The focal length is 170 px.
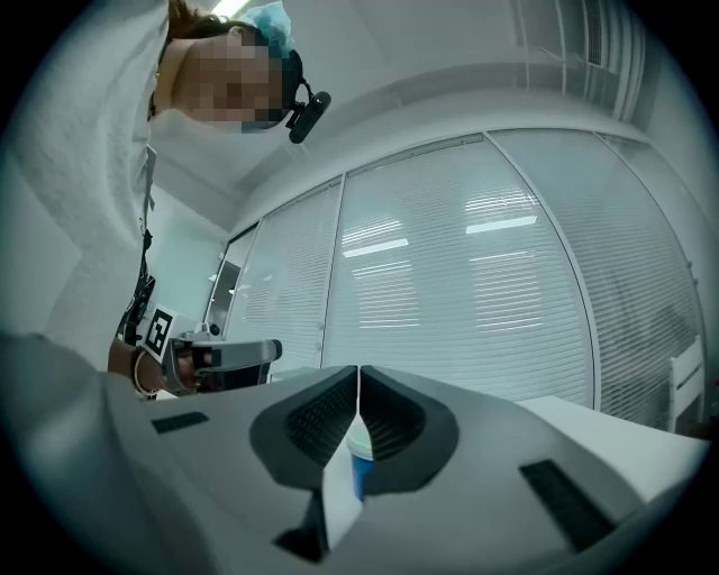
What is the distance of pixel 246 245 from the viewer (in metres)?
1.864

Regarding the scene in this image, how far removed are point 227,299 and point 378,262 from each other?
2.520 metres

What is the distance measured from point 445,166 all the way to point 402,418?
1202mm

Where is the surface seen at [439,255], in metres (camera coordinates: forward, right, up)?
(0.687, 0.335, 0.103)

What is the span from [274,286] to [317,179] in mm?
1035

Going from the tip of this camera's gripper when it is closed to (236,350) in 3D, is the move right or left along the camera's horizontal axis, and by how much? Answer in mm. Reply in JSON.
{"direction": "left", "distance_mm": 142}

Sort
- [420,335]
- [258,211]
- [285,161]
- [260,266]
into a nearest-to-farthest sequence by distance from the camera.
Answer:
[420,335], [260,266], [258,211], [285,161]

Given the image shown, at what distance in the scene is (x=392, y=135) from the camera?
1193 millimetres

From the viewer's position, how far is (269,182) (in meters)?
2.096

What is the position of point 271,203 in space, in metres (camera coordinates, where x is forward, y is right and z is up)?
(1.671, -1.005, 0.842)

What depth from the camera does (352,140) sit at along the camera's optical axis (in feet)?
4.782

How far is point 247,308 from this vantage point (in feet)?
3.732

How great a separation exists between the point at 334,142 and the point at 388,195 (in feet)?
4.524

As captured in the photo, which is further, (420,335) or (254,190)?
(254,190)

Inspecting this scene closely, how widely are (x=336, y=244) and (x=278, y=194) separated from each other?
130.4cm

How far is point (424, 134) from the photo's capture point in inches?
40.67

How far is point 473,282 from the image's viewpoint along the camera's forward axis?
585mm

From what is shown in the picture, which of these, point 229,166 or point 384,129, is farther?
point 229,166

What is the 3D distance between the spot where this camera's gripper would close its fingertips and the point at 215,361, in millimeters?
176

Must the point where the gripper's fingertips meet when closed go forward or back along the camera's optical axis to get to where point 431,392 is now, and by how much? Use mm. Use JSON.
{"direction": "back", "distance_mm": 37}

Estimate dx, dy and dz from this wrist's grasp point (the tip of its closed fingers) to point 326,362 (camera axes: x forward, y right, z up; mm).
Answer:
(613, -153, -324)

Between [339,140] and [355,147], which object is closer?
[355,147]

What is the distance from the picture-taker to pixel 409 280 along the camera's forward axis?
2.320 feet

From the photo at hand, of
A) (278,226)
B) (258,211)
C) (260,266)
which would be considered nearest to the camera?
(260,266)

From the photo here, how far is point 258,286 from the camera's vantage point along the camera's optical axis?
1168 millimetres

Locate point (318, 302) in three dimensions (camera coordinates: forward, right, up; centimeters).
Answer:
(86.7, -22.5, -12.1)

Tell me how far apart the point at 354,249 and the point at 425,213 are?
0.413m
